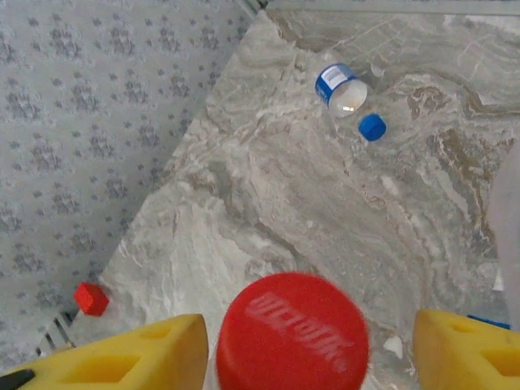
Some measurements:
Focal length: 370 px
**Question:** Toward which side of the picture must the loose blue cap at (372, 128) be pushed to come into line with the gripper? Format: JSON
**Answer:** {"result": "left"}

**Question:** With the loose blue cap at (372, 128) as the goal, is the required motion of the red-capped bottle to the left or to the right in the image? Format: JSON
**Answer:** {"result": "right"}

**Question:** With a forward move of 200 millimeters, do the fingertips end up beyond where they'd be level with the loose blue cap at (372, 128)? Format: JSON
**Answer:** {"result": false}

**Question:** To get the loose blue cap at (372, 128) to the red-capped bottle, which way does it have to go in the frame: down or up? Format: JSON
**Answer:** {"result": "down"}

